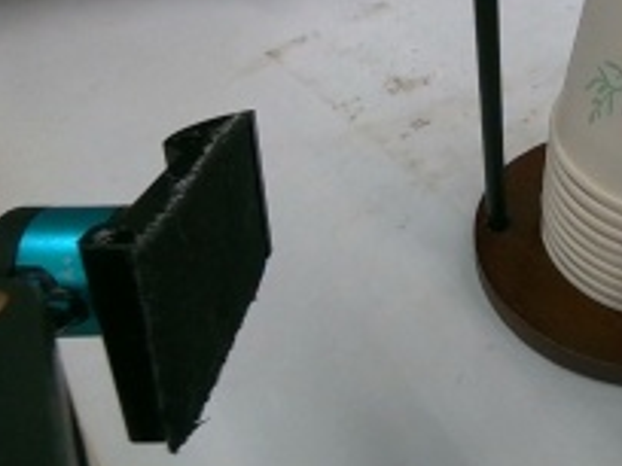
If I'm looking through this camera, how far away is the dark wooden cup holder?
Somewhere near 190 mm.
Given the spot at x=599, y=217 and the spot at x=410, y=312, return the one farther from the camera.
My answer is the spot at x=410, y=312.
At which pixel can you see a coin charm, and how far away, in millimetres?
This image doesn't seem to have a coin charm in it.
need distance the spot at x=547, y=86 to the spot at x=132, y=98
Estimated: 197 mm.
